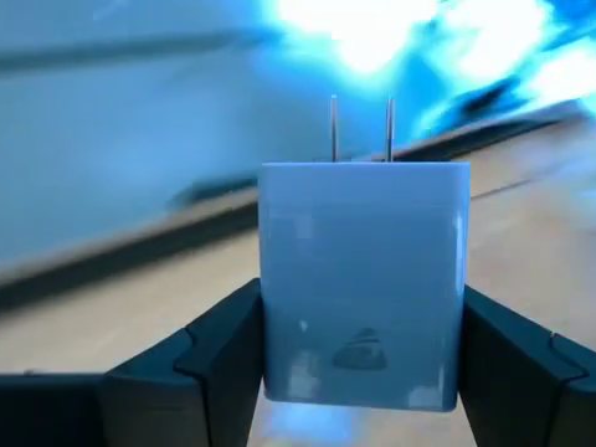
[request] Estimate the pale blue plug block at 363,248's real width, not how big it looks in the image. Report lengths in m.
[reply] 0.045
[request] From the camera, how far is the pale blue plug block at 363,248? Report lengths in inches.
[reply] 3.6
